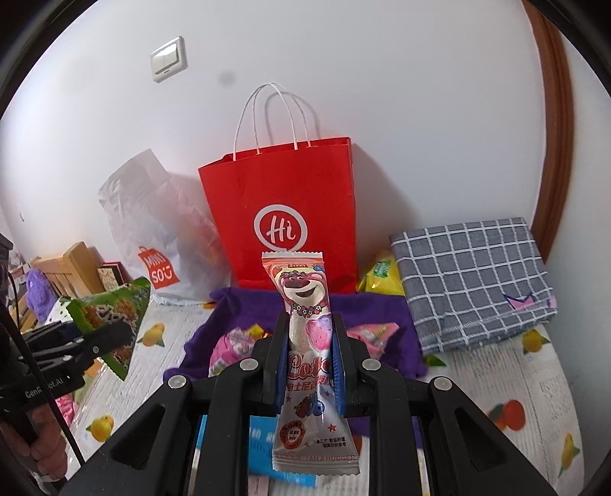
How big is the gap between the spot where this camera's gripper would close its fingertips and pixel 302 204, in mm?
228

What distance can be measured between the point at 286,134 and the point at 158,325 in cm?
46.4

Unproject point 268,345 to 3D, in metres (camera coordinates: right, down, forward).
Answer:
(-0.018, 0.037, 0.097)

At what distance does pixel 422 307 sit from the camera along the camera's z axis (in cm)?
32.4

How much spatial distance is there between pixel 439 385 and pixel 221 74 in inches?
20.61

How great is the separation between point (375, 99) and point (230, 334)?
0.434 meters

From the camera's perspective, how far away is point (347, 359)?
83 mm

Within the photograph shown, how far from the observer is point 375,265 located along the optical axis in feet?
1.366

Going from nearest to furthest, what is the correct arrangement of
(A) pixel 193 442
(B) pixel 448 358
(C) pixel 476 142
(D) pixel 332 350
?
(A) pixel 193 442
(D) pixel 332 350
(B) pixel 448 358
(C) pixel 476 142

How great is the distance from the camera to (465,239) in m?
0.378

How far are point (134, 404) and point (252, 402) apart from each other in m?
0.393

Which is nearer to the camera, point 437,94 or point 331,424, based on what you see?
point 331,424

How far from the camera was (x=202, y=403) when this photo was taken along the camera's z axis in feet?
0.209

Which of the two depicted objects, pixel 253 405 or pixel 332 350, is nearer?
pixel 253 405

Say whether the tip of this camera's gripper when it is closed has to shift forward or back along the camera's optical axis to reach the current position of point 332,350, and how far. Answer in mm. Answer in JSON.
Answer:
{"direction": "back", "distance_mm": 31}

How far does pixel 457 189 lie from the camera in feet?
1.248

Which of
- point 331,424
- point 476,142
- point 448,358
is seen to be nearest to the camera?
point 331,424

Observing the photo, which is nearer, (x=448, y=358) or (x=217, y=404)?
(x=217, y=404)

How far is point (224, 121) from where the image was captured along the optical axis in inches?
14.77

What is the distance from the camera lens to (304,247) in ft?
1.200

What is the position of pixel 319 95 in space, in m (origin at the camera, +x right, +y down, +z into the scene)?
(0.015, -0.278, 0.328)

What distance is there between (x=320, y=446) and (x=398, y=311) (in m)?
0.306

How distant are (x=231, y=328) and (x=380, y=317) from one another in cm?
26.1

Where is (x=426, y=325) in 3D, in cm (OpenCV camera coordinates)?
(16.9, 9.6, 30.6)

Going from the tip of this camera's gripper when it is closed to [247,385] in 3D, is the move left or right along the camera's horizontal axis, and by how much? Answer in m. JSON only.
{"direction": "left", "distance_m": 0.023}

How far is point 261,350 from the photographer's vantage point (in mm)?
94

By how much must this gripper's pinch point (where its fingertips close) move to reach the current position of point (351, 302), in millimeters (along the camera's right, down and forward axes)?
(67, 35, 257)
